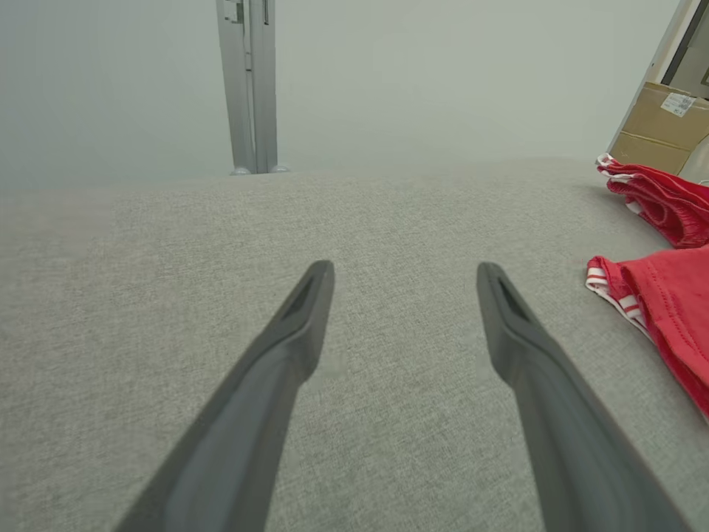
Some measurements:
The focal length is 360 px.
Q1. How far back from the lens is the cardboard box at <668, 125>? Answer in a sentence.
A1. Relative to the camera, the cardboard box at <668, 125> sits at a depth of 101.3 cm.

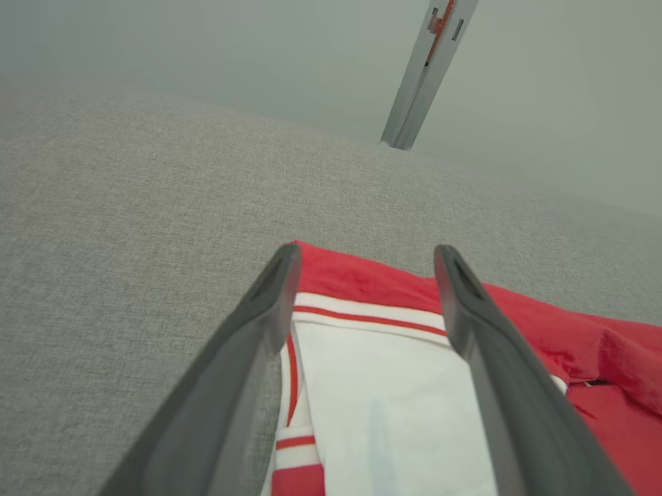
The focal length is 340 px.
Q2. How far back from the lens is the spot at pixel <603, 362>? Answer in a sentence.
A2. Relative to the camera, the spot at pixel <603, 362> sits at a depth of 21.1 cm.

